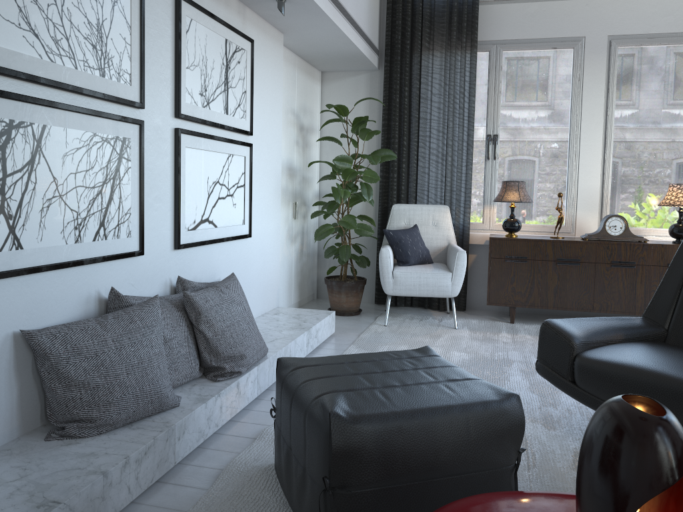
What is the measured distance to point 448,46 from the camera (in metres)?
4.48

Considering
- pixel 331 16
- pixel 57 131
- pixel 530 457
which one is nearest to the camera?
pixel 57 131

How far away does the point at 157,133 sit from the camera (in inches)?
94.6

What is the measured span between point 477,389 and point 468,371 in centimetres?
145

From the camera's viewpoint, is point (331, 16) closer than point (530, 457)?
No

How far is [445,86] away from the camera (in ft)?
14.7

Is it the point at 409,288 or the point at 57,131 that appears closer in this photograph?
the point at 57,131

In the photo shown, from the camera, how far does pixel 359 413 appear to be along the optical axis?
1437 millimetres

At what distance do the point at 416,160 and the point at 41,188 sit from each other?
3.22 metres

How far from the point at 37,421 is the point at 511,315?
3.16m

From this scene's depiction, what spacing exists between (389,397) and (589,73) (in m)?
3.67

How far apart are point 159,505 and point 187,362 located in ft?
2.09

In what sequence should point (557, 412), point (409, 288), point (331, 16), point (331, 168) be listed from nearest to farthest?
point (557, 412) < point (331, 16) < point (409, 288) < point (331, 168)

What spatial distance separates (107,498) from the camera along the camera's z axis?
1551mm

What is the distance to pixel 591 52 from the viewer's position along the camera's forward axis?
4.35m

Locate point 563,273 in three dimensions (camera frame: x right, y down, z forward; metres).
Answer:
(1.51, 0.28, 4.02)

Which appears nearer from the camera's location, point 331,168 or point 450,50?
point 450,50

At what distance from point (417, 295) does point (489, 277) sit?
1.85ft

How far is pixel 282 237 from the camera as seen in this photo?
4.15m

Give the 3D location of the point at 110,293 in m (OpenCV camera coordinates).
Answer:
(-0.81, 0.21, 2.08)

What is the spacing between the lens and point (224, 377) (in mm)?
2319

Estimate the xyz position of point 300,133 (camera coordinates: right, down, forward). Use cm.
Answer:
(-31, -74, 444)

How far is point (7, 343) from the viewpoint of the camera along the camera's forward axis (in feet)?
5.57
